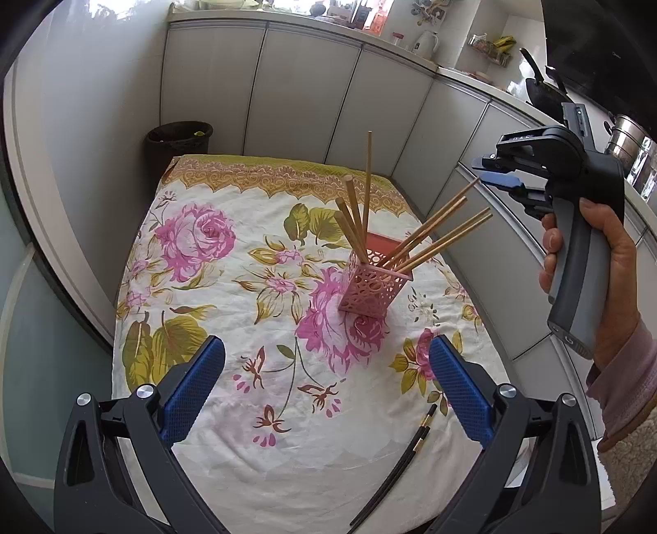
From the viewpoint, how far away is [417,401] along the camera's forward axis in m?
0.297

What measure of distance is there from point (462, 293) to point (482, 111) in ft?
2.544

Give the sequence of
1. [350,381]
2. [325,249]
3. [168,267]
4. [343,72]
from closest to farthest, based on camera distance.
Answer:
[350,381]
[168,267]
[325,249]
[343,72]

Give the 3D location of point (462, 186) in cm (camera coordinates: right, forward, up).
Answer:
(54.0, 88.3, 33.1)

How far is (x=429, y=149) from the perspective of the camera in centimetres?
103.5

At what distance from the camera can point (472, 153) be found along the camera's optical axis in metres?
0.808

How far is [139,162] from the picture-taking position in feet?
2.125

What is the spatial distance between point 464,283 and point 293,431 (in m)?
0.899

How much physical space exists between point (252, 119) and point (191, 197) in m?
0.692

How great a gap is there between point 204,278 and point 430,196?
1.040 m

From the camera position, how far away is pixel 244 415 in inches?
9.18

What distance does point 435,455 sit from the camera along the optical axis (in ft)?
0.797

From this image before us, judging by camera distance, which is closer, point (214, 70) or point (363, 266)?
point (363, 266)

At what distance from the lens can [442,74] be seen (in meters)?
0.837

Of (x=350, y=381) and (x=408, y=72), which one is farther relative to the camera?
(x=408, y=72)

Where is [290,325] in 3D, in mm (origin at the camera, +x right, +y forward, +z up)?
(-52, 331, -76)

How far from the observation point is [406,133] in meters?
1.141

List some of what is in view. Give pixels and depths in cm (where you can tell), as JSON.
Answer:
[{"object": "kettle", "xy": [425, 43]}, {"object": "floral tablecloth", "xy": [230, 288], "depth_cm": 34.2}, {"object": "pink perforated square holder", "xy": [371, 288], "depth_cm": 33.2}, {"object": "black waste bin", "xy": [179, 142], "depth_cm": 63.1}]
